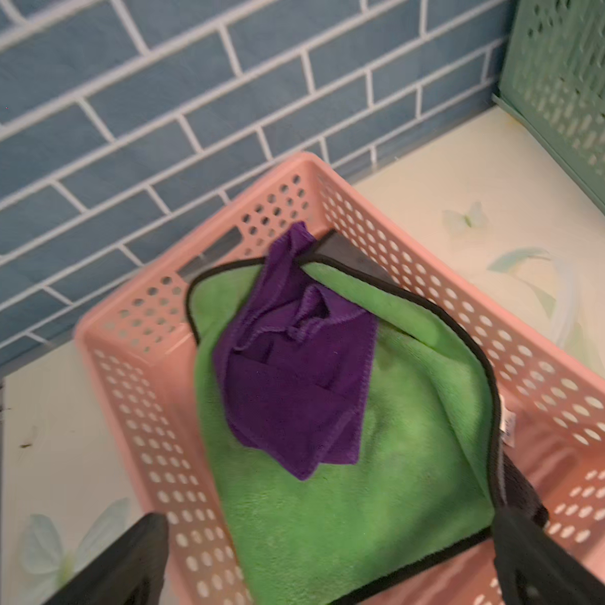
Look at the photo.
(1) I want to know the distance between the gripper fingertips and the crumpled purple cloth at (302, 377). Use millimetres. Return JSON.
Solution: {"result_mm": 195}
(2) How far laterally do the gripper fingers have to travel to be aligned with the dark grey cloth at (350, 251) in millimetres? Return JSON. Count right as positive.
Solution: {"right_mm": 16}
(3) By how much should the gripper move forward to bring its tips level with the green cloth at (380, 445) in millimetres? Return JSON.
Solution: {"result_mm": 126}
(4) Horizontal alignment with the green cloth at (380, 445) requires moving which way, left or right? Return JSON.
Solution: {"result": "right"}
